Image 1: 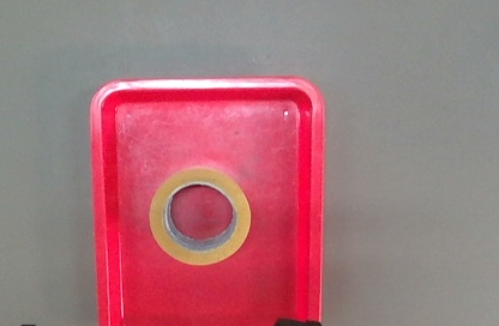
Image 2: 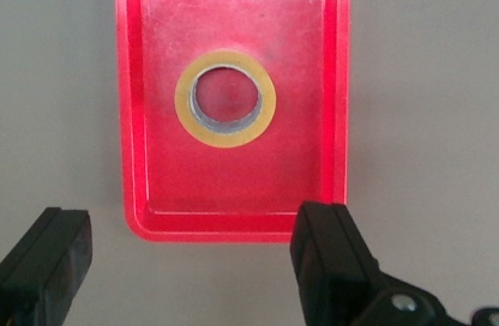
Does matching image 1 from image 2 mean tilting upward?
yes
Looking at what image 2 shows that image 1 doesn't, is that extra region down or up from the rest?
down
